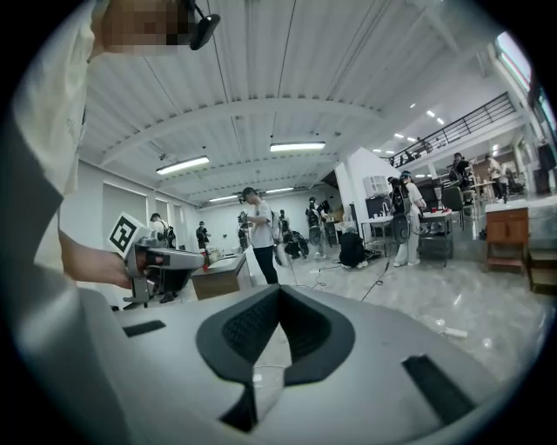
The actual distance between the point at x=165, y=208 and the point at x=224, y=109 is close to 413 cm.
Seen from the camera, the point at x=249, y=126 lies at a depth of 224 cm.
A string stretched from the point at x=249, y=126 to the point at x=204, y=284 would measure 269 cm.
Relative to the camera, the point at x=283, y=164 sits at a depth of 399 cm.
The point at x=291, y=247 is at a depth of 411 cm.
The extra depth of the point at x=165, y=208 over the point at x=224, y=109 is 226 cm.
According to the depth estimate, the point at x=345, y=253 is 244 cm from the camera.
